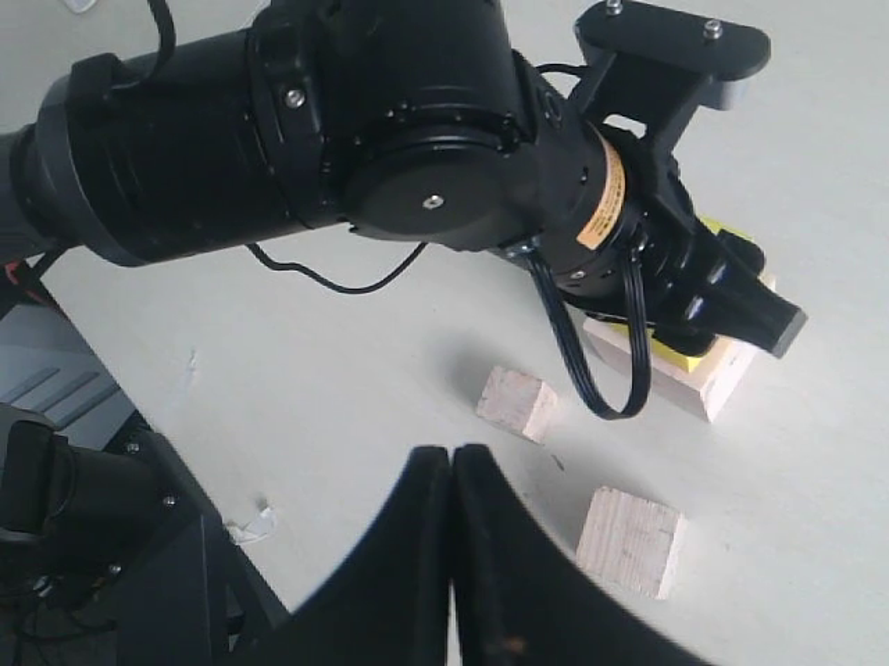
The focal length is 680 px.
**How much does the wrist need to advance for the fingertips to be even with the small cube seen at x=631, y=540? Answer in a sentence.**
In the pointing direction, the distance still to close between the jaws and the small cube seen at x=631, y=540 is 22.6 centimetres.

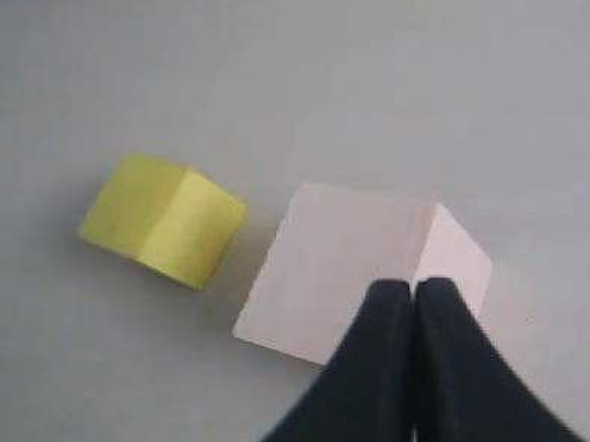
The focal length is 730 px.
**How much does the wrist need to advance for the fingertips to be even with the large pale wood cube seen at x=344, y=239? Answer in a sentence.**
In the pointing direction, the distance still to close between the jaws and the large pale wood cube seen at x=344, y=239 is 19.8 centimetres.

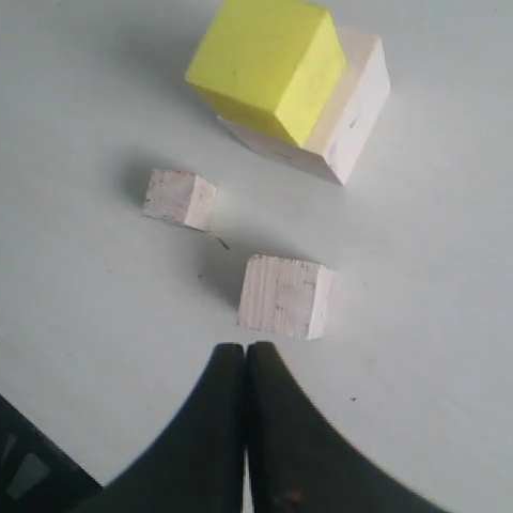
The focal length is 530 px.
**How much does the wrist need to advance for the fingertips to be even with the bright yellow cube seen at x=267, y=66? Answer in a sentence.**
In the pointing direction, the distance still to close between the jaws and the bright yellow cube seen at x=267, y=66 is 18.6 centimetres.

